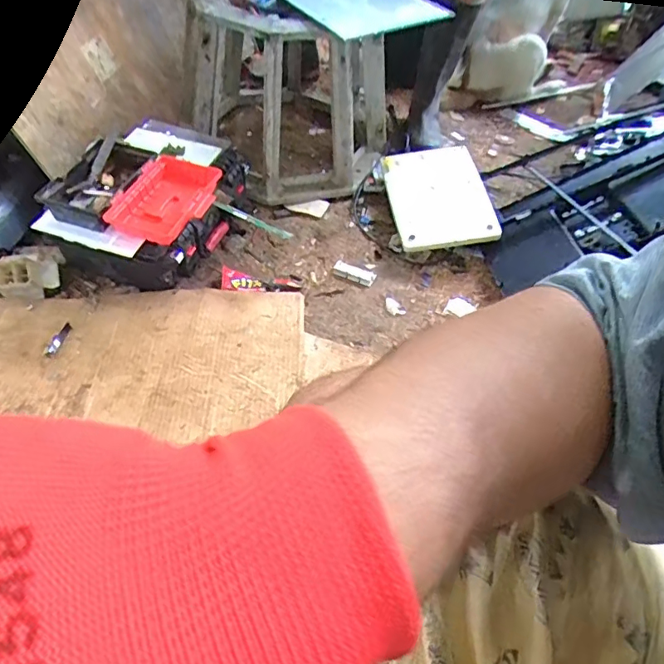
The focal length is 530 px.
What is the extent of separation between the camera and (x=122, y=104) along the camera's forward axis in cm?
116.9

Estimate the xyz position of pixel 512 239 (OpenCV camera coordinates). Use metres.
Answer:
(0.370, -0.189, 1.086)

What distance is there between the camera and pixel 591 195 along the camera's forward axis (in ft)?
3.580

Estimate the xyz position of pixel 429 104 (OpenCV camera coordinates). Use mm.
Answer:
(236, -550, 1285)

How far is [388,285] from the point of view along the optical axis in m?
1.059

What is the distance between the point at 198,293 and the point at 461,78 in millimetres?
879

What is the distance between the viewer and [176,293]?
993 millimetres

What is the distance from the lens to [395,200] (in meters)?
1.195

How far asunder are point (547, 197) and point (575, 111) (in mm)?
598

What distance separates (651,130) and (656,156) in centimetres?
17.7

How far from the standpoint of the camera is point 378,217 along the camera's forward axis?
1.183 m

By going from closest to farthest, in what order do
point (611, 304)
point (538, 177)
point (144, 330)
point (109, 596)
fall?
point (109, 596) → point (611, 304) → point (144, 330) → point (538, 177)

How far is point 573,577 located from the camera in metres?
0.280

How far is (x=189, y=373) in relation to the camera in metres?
0.870

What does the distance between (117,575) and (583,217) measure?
1120 mm

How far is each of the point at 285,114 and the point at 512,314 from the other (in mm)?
1261

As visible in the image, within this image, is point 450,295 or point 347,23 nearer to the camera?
point 450,295

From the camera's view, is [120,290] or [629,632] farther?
[120,290]

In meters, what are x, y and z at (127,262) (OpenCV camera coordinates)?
(-0.361, -0.122, 0.936)

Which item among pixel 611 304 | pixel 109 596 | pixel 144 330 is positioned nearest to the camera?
pixel 109 596

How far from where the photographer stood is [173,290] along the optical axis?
99.8 cm

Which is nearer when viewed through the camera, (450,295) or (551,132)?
(450,295)

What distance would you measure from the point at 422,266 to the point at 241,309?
399 mm
